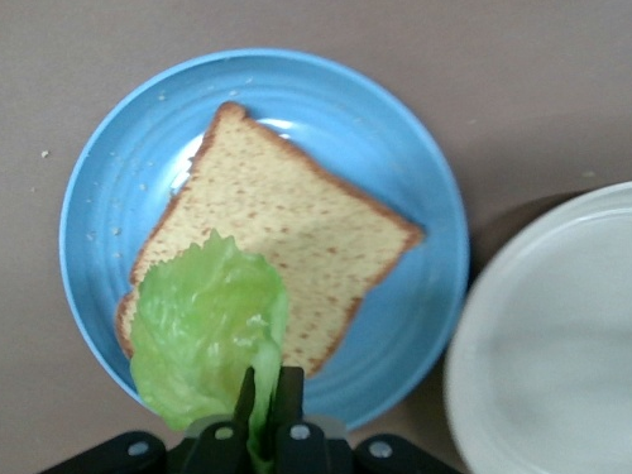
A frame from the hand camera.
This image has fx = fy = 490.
- Looking at this photo, would you say the ruffled green lettuce leaf seen at column 205, row 324 is nearer to the camera than the beige plate seen at column 598, row 355?
- yes
- What's the 3D distance the ruffled green lettuce leaf seen at column 205, row 324 to the blue plate seen at column 118, row 180? Reply in plain English.
- The real-world distance between the ruffled green lettuce leaf seen at column 205, row 324 and the blue plate seen at column 118, row 180 is approximately 130 millimeters.
- What is the Euclidean distance between the point at column 13, row 159 and the beige plate seen at column 598, row 355? Reply in plain English.
- Straight-line distance, the point at column 13, row 159 to the beige plate seen at column 598, row 355: 335 millimeters.
- How distant is the point at column 268, row 17 from the point at column 487, row 412? Reply in plain English.
- The distance separating the point at column 487, row 412 and the point at column 268, row 17 is roughly 239 millimeters.
- How far does the point at column 602, row 154 sit from the point at column 191, row 176? Reply in plain English.
- The distance of the point at column 191, row 176 from the point at column 602, row 154 is about 210 millimeters.
- Give me the range from the camera to the blue plate seen at column 118, row 180. Reply in plain English.
- The blue plate seen at column 118, row 180 has a depth from the camera of 248 millimeters.
- Quick one: depth of the point at column 290, row 42? Reply in plain English.
- The depth of the point at column 290, row 42 is 245 millimeters.
